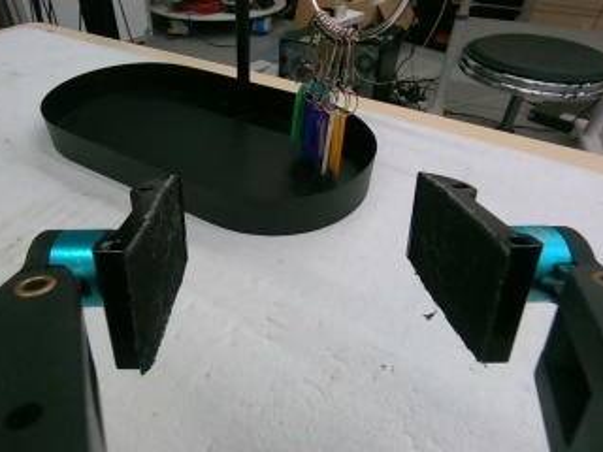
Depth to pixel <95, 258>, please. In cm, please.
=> 7.1 cm
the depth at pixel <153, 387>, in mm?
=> 181 mm
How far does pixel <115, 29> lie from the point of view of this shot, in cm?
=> 132.1 cm
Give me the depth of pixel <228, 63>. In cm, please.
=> 226.1 cm
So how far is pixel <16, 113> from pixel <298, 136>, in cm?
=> 28.4 cm
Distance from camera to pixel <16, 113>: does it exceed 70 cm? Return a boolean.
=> False
